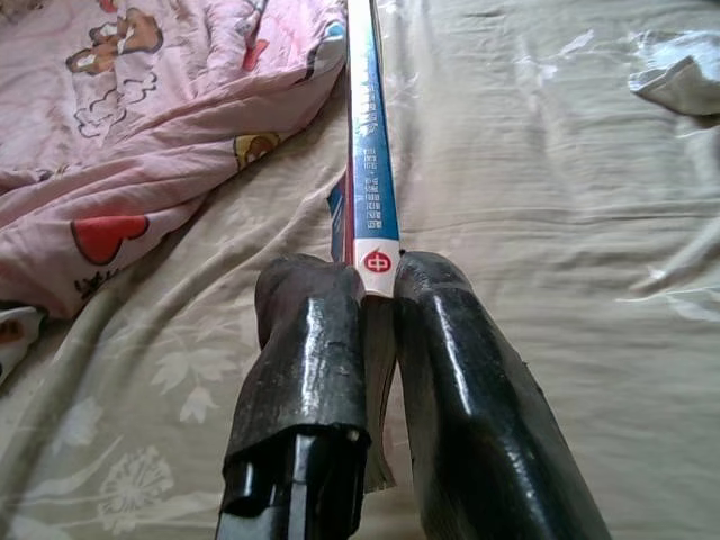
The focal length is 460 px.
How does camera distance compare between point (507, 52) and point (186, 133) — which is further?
point (507, 52)

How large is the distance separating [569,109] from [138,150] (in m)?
0.505

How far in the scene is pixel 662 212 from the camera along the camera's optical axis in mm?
427

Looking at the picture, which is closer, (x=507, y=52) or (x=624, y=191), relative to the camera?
(x=624, y=191)

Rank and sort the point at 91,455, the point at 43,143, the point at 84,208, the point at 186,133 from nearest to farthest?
the point at 91,455 < the point at 84,208 < the point at 186,133 < the point at 43,143

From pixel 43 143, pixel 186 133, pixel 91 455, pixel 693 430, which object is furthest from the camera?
pixel 43 143

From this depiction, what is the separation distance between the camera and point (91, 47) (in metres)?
0.782

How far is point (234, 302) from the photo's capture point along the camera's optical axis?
0.423m

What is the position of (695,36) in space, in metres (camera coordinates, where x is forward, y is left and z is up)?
(0.554, -0.417, 0.285)

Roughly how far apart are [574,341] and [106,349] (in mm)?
408

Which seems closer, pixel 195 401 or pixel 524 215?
pixel 195 401

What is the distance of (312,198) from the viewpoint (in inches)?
19.35

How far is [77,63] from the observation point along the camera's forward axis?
753mm

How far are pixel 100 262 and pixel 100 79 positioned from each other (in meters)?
0.429

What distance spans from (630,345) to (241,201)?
404 mm

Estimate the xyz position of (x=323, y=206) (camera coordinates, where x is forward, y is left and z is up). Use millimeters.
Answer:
(484, 39, 64)

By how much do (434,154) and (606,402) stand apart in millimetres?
312

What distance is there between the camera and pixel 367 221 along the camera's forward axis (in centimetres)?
11.2

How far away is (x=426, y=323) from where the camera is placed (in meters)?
0.068

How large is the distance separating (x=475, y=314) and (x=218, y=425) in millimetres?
325

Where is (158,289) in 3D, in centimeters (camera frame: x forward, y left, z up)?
(44.6, 20.0, -2.4)

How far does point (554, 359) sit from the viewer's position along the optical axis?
351mm

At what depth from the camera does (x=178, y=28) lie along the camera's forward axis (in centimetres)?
76.5
